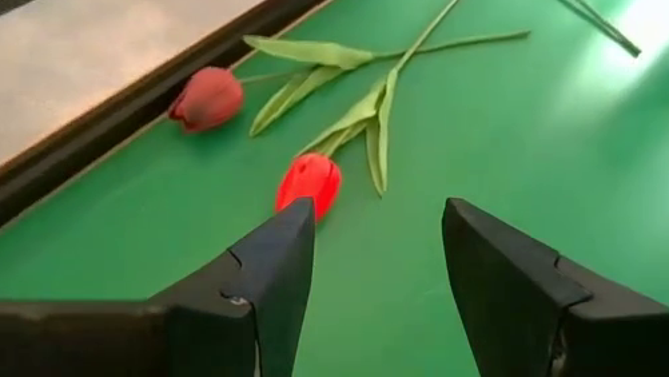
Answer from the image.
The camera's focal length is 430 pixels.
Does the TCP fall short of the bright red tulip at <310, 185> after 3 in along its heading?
yes
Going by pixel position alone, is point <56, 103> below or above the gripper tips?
above
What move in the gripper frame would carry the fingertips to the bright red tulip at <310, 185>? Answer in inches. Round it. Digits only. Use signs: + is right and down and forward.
[-1, 2, 5]
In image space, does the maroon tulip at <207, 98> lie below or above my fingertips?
above
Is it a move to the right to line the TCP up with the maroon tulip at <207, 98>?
no
